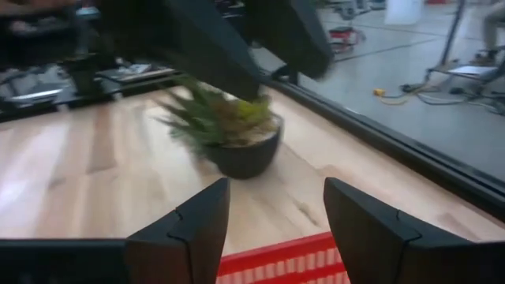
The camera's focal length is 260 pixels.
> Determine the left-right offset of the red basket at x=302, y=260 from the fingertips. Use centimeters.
right by 2.2 centimeters
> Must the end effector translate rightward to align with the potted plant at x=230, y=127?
no
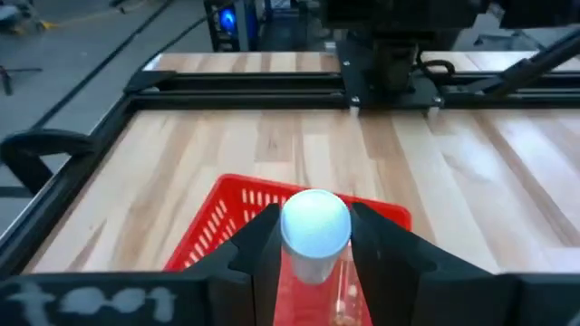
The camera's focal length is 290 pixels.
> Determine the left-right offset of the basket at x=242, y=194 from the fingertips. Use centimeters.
left by 5.3 centimeters
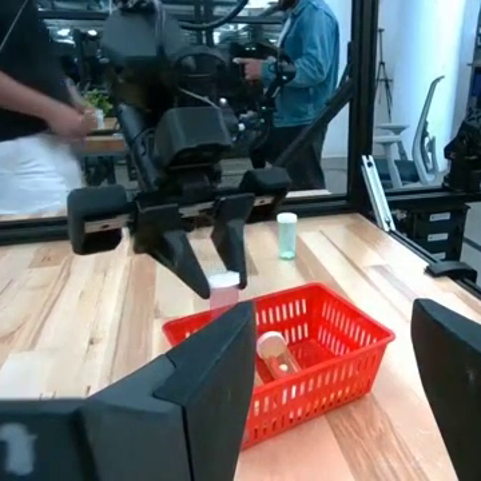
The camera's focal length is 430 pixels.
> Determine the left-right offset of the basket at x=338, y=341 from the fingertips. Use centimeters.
right by 2.5 centimeters
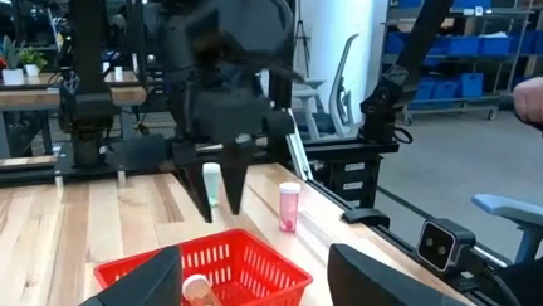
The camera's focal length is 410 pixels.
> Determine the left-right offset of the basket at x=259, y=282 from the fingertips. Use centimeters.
right by 2.5 centimeters
